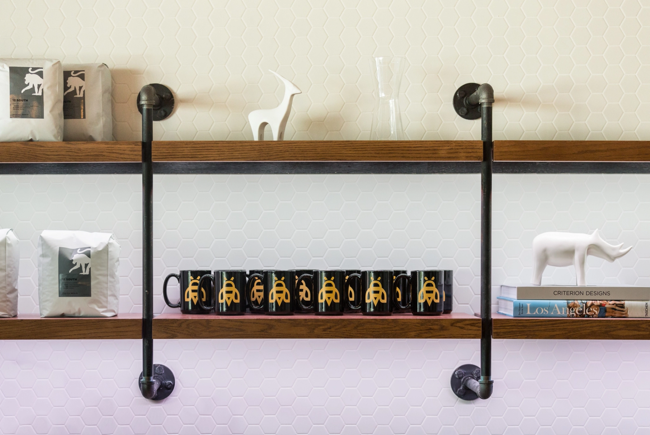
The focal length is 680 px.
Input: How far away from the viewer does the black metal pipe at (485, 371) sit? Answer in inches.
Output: The depth is 60.5 in.
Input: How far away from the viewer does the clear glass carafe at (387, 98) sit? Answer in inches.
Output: The depth is 65.6 in.
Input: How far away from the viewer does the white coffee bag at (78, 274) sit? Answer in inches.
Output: The depth is 59.3 in.
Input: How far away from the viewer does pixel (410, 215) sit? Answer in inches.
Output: The depth is 69.5 in.
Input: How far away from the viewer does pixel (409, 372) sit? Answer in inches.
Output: The depth is 69.0 in.
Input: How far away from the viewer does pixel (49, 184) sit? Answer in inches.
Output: The depth is 69.2 in.
